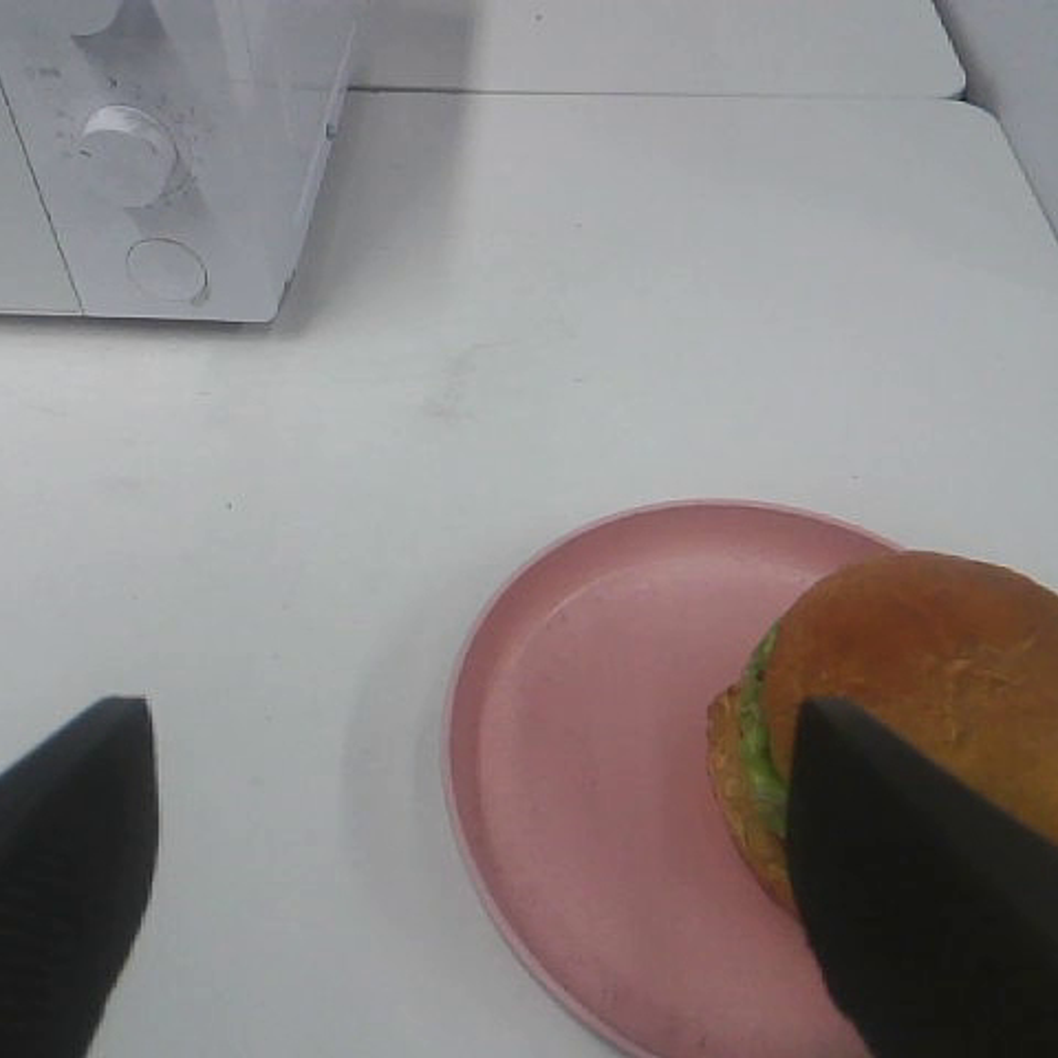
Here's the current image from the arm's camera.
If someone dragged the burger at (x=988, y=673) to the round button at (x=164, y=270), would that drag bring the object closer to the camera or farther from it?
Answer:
farther
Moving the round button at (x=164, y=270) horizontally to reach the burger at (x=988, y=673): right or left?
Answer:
right
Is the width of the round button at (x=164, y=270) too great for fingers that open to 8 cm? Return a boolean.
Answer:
False
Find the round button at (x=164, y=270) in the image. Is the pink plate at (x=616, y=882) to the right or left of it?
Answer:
right
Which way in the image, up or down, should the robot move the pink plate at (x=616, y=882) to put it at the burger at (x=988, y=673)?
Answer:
up
